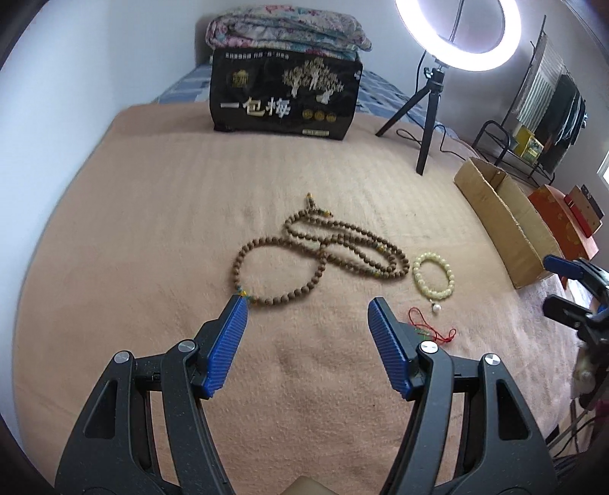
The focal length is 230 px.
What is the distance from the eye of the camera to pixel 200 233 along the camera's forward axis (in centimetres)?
21.5

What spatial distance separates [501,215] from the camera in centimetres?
27.3

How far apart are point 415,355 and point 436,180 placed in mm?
402

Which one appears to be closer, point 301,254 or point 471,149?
point 301,254

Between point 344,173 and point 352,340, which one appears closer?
point 352,340

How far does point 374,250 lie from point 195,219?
19.1 centimetres

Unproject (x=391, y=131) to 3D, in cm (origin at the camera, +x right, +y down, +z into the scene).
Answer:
(19.9, -25.4, 47.9)

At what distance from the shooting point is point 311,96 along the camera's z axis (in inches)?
12.76

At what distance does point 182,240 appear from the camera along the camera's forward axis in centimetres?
20.6

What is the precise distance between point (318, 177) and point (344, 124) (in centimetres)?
13.8

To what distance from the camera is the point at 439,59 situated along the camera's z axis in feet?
0.85

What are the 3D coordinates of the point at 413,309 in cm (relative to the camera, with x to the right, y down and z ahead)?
(10.5, 6.7, 20.4)

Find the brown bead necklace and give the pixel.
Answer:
(324, 253)

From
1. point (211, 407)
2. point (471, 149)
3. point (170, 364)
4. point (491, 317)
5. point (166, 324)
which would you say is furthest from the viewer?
point (471, 149)

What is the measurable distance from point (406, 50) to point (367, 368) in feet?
6.13

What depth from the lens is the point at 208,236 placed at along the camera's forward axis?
0.705ft

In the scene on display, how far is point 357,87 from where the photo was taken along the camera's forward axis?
1.043ft

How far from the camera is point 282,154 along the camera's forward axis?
326 mm
